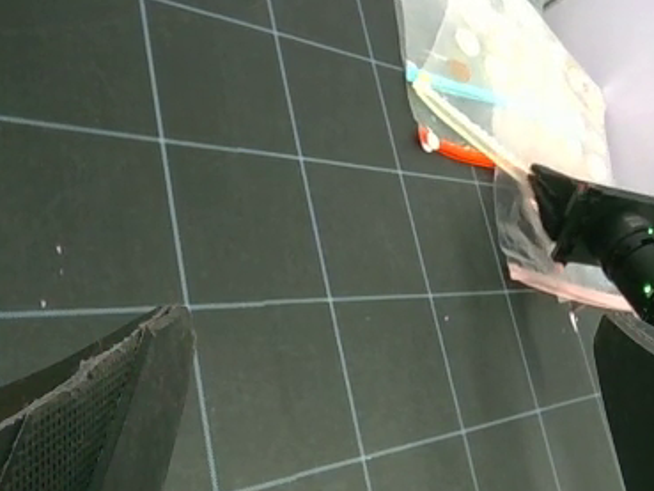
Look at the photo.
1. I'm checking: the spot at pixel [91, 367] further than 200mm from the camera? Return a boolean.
false
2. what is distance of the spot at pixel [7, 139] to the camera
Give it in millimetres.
about 386mm
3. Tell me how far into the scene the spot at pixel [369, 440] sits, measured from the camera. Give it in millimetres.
about 466mm
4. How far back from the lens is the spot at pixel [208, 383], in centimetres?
about 40.8cm
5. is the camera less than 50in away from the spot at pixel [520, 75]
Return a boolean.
true
